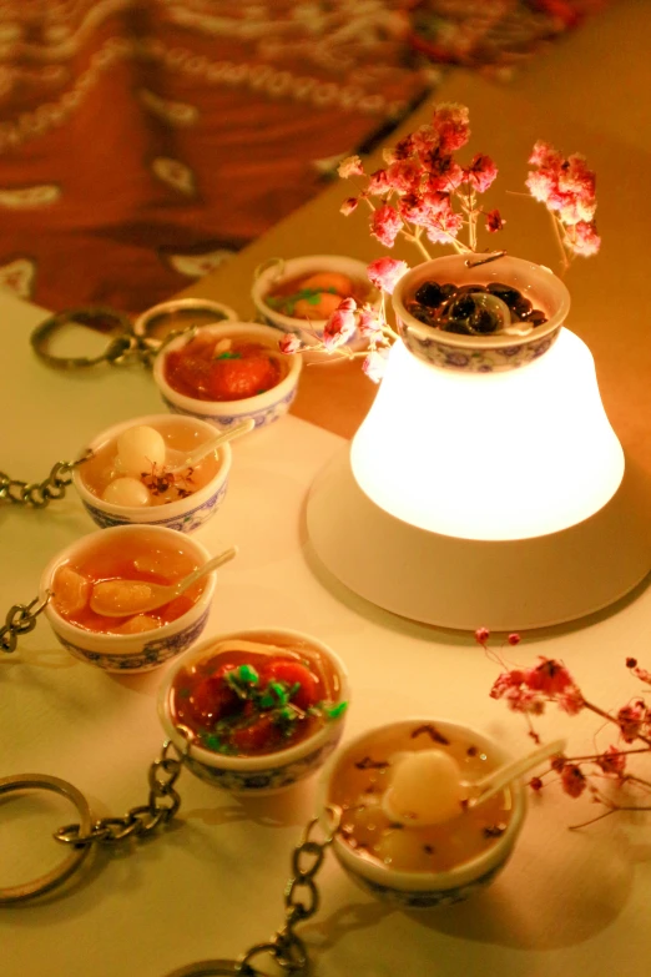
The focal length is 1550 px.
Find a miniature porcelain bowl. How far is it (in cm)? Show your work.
Location: (410, 841)
Opposite edges: (323, 769), (505, 861)
Apparent span = √((505 − 323)² + (861 − 769)²) = 204 px
Real span ≈ 2.9 cm
Depth = focal length × real span / apparent span = 1550 × 2.9 / 204 = 22.0 cm
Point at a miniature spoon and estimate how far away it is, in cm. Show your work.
Location: (447, 786)
Opposite edges: (382, 801), (564, 748)
Apparent span = √((564 − 382)² + (801 − 748)²) = 190 px
Real span ≈ 2.7 cm
Depth = focal length × real span / apparent span = 1550 × 2.7 / 190 = 22.0 cm
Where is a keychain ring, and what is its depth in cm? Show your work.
Location: (91, 322)
Opposite edges: (30, 342), (131, 331)
Apparent span = √((131 − 30)² + (342 − 331)²) = 102 px
Real span ≈ 2.4 cm
Depth = focal length × real span / apparent span = 1550 × 2.4 / 102 = 36.5 cm
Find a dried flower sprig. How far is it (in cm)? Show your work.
Location: (443, 215)
Opposite edges: (281, 342), (578, 155)
Apparent span = √((578 − 281)² + (342 − 155)²) = 351 px
Real span ≈ 5.9 cm
Depth = focal length × real span / apparent span = 1550 × 5.9 / 351 = 26.1 cm
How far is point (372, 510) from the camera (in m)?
0.281
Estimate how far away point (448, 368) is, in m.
0.257
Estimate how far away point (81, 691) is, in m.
0.268
